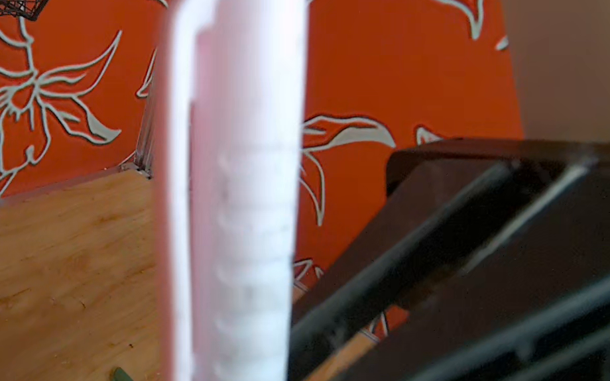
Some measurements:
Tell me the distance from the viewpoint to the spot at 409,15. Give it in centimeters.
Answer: approx. 64.8 centimeters
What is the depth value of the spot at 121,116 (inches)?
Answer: approx. 29.8 inches
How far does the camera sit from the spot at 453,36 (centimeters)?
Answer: approx. 63.5 centimeters
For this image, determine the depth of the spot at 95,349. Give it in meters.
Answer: approx. 0.432 meters
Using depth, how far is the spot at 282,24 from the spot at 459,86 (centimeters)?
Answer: approx. 63.5 centimeters
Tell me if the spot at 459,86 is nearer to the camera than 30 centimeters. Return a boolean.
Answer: false
